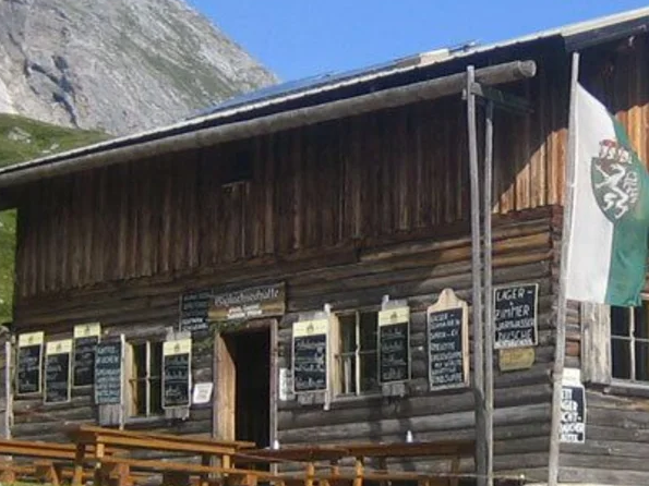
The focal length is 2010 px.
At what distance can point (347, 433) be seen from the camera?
26947 millimetres

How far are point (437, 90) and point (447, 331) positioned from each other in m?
3.33

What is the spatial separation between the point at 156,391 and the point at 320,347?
3.96 meters

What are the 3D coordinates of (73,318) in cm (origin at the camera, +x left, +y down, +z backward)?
(394, 119, -3206)

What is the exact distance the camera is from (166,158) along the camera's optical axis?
30594mm

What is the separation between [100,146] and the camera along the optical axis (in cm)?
3073

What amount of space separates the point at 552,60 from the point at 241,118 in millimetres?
5819

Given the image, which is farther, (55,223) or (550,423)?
(55,223)

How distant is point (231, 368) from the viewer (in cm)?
2923

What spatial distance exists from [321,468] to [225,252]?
377 cm

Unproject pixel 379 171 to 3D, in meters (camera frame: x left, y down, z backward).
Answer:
(-0.73, -0.95, -26.79)

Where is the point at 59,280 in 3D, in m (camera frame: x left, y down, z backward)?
(4.21, 0.60, -32.49)

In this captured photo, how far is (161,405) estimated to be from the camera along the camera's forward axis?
98.6 feet

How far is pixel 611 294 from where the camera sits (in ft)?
79.7

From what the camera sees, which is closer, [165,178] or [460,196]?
[460,196]

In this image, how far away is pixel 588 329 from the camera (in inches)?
975

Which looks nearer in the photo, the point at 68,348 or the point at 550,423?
the point at 550,423

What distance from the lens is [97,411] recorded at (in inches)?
1224

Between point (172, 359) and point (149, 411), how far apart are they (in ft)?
3.42

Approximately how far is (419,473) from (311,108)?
482 centimetres

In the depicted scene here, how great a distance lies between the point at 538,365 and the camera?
2457 centimetres
